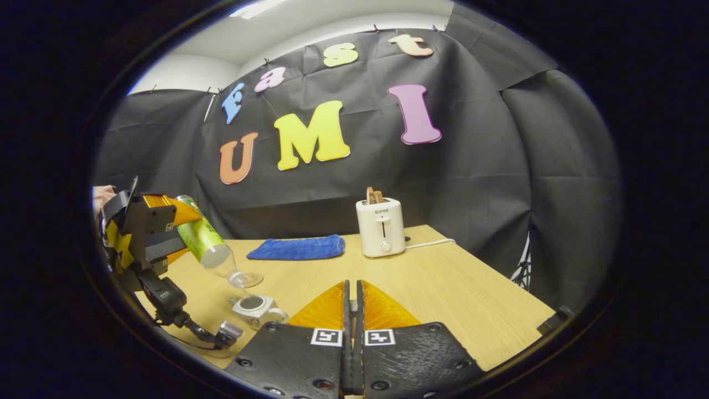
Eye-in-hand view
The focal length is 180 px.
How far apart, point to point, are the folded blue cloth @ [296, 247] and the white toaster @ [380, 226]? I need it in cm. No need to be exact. 32
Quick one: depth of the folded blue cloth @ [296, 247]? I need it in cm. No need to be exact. 58
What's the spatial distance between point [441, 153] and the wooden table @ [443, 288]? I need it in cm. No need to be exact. 55
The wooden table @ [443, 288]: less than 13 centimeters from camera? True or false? false
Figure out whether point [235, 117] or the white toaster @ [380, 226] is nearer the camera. white toaster @ [380, 226]
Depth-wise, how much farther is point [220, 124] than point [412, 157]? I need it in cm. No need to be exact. 22
